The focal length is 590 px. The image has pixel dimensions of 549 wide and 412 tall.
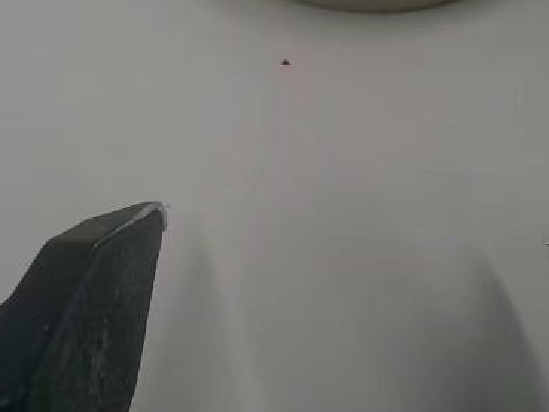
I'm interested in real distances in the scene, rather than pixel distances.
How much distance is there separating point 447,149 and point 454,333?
44mm

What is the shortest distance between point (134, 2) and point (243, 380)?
0.106 m

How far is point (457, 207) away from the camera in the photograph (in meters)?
0.127

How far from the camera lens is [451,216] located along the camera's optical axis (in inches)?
4.98

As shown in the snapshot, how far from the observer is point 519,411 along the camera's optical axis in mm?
107

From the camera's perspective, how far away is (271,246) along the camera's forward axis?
12.5 centimetres

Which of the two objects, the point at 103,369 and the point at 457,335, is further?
the point at 457,335

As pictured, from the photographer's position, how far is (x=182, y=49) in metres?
0.152

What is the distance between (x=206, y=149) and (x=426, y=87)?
5.7 centimetres

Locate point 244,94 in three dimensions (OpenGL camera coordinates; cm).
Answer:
(-0.7, 2.8, -14.5)

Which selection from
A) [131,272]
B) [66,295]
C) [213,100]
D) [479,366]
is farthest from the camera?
[213,100]

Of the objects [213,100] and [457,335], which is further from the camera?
[213,100]

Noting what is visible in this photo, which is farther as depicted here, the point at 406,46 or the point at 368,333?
the point at 406,46

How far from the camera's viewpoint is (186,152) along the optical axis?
0.450 ft

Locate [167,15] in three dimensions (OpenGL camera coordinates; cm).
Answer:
(-2.9, 5.2, -15.9)

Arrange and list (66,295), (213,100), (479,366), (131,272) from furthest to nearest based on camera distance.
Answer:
1. (213,100)
2. (479,366)
3. (131,272)
4. (66,295)

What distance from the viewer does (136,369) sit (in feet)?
0.313

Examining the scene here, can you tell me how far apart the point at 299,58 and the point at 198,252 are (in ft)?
0.190

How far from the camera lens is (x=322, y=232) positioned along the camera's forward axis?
12.6 centimetres

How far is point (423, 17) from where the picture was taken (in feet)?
0.509

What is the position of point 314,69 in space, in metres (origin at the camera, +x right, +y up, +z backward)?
(0.010, 0.035, -0.148)

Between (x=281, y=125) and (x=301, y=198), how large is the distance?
20 millimetres

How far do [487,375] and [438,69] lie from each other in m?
0.076
